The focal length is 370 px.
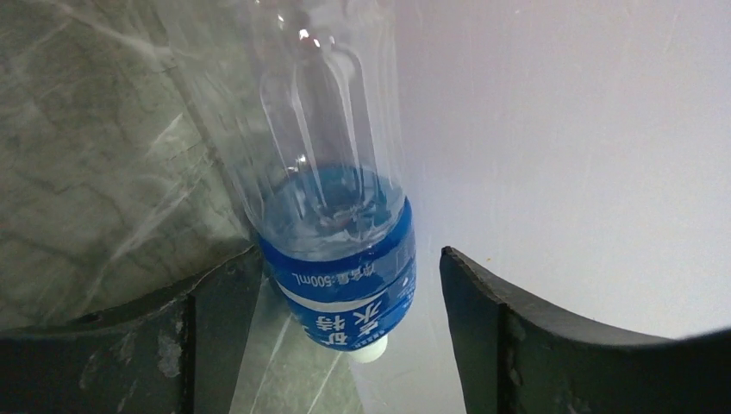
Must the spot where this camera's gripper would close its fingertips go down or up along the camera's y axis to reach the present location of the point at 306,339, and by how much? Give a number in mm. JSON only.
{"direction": "down", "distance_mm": 57}

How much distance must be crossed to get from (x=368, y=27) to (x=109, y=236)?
0.11 meters

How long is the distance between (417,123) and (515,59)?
0.04 metres

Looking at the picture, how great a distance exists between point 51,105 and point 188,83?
4.4 cm

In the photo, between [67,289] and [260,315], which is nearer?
[67,289]

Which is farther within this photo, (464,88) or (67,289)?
(464,88)

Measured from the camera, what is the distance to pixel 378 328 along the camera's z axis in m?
0.14

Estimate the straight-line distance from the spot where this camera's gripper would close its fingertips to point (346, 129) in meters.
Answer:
0.05

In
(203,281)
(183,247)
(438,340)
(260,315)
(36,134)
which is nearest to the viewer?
(36,134)

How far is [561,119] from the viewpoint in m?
0.15

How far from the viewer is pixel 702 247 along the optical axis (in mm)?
166

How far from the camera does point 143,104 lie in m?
0.10

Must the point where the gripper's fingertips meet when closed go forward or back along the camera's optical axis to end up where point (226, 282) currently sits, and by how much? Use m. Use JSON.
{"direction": "back", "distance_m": 0.037}

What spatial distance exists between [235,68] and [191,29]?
0.061 ft

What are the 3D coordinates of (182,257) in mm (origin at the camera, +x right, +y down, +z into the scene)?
(-60, 16, 121)

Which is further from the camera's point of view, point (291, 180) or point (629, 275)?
point (629, 275)

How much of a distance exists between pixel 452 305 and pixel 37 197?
117 mm

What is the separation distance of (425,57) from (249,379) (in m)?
0.15

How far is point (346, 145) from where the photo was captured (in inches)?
6.19

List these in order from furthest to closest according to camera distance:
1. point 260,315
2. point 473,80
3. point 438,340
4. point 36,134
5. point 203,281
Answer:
point 438,340
point 260,315
point 473,80
point 203,281
point 36,134

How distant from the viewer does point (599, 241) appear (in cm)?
17.6

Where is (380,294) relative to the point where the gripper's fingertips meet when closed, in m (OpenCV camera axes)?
(0.012, 0.014, -0.013)

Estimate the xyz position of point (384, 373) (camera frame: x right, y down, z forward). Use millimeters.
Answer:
(16, 127, 287)

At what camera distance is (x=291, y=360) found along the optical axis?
19.5 cm

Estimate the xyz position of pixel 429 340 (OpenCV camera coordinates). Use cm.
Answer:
(4.4, 8.8, 25.1)

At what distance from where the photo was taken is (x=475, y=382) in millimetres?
100

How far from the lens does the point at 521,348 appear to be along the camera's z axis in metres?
0.07
